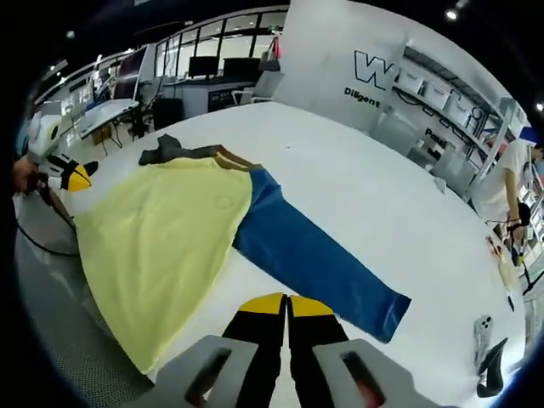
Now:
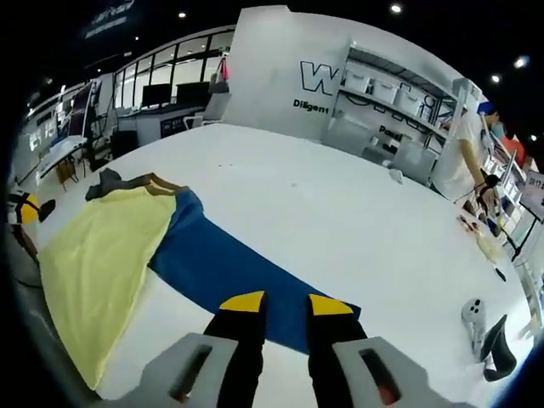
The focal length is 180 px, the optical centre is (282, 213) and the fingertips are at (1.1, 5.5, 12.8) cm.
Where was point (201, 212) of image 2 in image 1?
[280, 195]
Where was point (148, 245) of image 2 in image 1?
[232, 221]
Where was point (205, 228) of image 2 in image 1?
[286, 210]
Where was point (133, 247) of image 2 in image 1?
[209, 221]
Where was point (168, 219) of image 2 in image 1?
[249, 196]
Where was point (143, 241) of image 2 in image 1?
[222, 216]
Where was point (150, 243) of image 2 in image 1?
[234, 219]
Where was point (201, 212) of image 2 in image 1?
[281, 194]
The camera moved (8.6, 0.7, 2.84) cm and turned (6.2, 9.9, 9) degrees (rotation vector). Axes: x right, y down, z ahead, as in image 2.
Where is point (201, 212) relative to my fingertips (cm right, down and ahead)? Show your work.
Same point in image 1: (280, 195)
Lens distortion: too large to triangulate
Depth ≈ 31.0 cm
Right of the camera ≈ -15.1 cm
Down from the camera ≈ -0.1 cm
Offset = (right, down, depth) - fingertips = (-15.1, -0.1, 31.0) - (1.1, 5.5, 12.8) = (-16.2, -5.6, 18.2) cm
Between the fingers? no
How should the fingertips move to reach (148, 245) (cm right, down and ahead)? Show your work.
Same point in image 1: (232, 221)
Lens distortion: too large to triangulate
Depth ≈ 22.4 cm
Right of the camera ≈ -21.2 cm
Down from the camera ≈ 5.1 cm
Offset = (right, down, depth) - fingertips = (-21.2, 5.1, 22.4) - (1.1, 5.5, 12.8) = (-22.3, -0.4, 9.6) cm
Between the fingers? no
